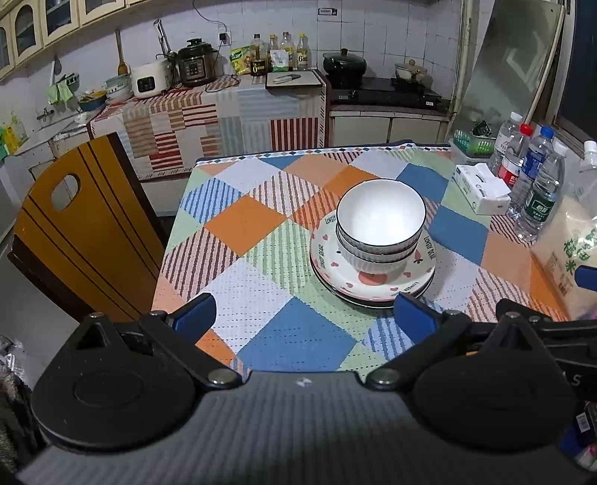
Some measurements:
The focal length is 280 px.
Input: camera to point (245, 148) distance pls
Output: Its depth is about 1.420 m.
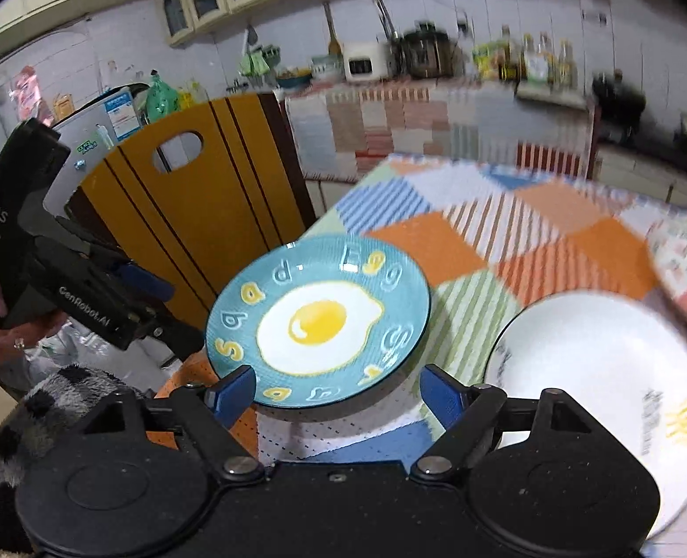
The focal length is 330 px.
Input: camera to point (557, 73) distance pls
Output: Its depth is about 0.987 m.
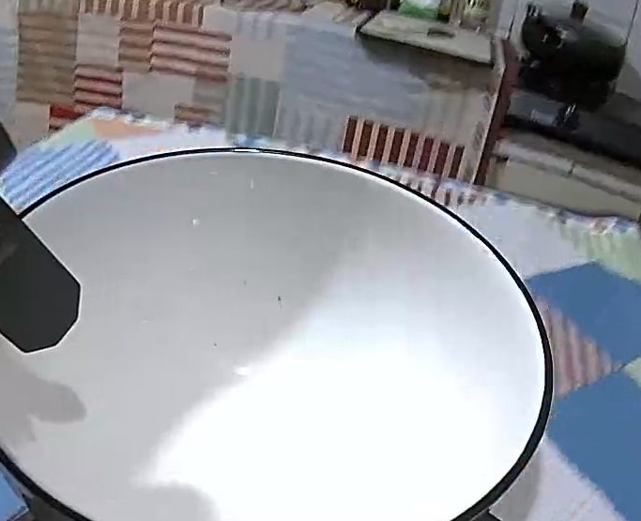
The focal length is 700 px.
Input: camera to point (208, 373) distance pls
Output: Its depth is about 0.158 m.
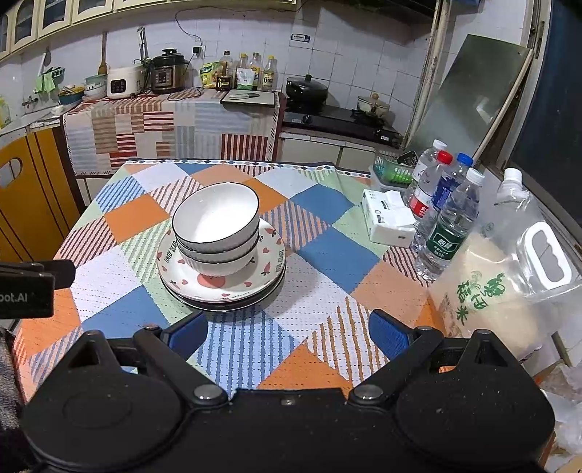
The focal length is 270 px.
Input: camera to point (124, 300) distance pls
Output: Its depth is about 0.360 m.
